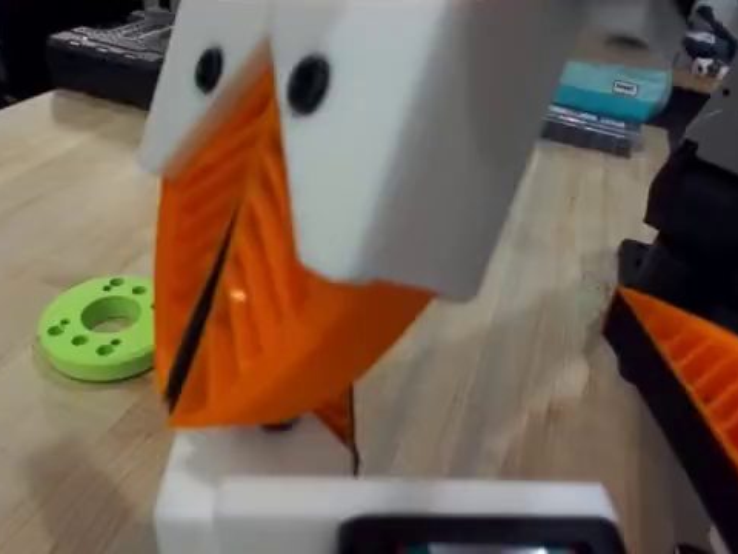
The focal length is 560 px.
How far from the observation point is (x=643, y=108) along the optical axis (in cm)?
76.6

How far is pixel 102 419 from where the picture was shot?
32.8cm

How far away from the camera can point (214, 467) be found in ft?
0.285

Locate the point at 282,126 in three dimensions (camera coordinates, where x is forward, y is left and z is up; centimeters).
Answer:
(10.7, 1.7, 2.9)

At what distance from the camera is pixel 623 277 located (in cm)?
50.9

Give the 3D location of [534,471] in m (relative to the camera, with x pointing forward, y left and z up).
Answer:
(0.342, -0.100, -0.118)

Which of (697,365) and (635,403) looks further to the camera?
(635,403)

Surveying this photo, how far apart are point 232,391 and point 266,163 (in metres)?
0.049

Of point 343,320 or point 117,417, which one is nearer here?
point 343,320

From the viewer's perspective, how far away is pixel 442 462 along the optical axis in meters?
0.338

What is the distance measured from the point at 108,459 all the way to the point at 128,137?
427 mm

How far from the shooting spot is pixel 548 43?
0.105m

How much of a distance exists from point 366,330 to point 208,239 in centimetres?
5.9

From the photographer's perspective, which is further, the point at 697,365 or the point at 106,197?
the point at 106,197

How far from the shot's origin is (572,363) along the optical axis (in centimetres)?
42.4

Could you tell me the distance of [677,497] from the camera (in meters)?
0.342

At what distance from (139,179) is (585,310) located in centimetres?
43.9

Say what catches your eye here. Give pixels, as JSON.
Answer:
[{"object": "green ring", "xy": [100, 325]}]
